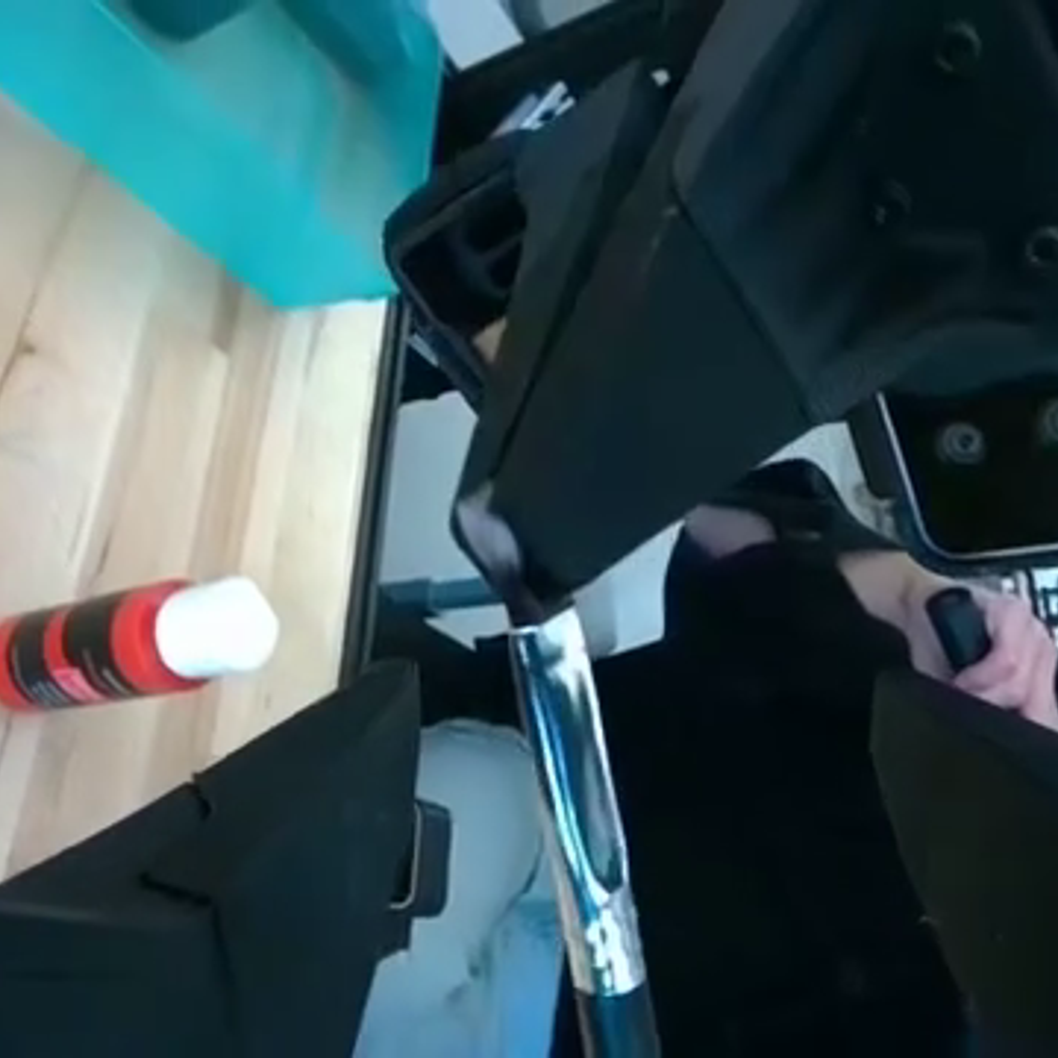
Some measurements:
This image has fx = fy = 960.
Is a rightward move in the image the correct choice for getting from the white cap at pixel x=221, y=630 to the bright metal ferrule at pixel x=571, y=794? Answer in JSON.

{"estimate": "yes"}

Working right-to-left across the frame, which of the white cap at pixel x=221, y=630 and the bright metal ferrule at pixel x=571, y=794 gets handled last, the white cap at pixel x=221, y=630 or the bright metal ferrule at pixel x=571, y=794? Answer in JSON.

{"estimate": "the white cap"}

